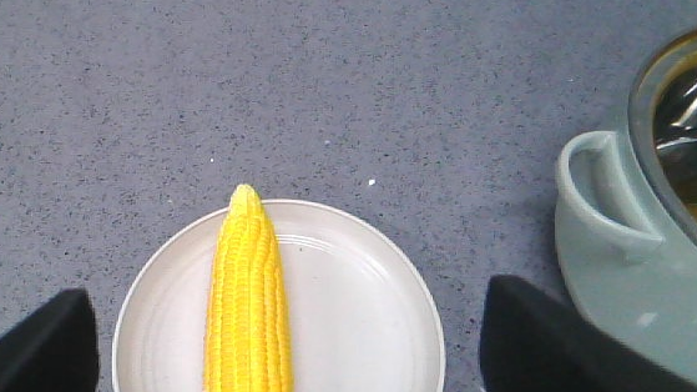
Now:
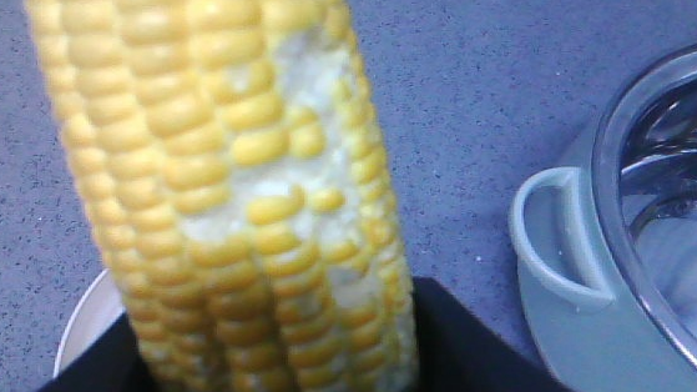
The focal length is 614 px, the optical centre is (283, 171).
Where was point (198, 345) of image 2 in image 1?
moved
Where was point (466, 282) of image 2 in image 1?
[505, 264]
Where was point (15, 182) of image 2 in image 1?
[61, 180]
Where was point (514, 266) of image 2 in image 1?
[550, 247]
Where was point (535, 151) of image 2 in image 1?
[557, 147]
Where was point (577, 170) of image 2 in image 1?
[614, 133]
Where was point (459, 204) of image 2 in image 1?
[491, 193]
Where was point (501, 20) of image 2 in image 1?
[514, 35]
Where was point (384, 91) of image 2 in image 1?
[410, 96]
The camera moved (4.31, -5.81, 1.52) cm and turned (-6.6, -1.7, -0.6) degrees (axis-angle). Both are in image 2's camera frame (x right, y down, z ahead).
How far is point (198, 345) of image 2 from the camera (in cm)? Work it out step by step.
Match in image 1: it moved, so can't triangulate
Depth by eye ≈ 8.7 cm
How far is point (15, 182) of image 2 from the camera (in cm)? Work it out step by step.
Match in image 1: (61, 180)
Lens distortion: small
Without the rotation = (61, 180) rotated by (6.6, 1.7, 0.6) degrees = (81, 107)
Parallax in y = 107 - 182 = -75 px
Pixels from centre = 107 - 171 = -64 px
Depth = (focal length × move down - pixels from centre × move ahead) / parallax = (614 × (-5.81) - (-64) × 1.52) / (-75) = (-3567.34 - (-97.28)) / (-75) = -3470.06 / (-75) = 46.3 cm
